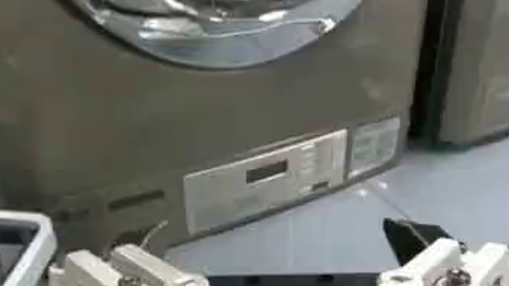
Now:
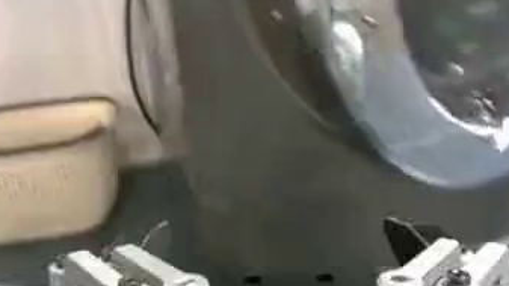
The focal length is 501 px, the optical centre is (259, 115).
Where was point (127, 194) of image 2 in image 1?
out of view
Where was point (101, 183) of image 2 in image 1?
out of view
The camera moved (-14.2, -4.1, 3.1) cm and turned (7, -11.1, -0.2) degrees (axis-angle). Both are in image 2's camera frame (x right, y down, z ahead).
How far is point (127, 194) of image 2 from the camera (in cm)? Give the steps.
In image 1: out of view, so can't triangulate
Depth ≈ 123.3 cm
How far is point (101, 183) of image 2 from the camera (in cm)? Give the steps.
In image 1: out of view, so can't triangulate
Depth ≈ 108.3 cm
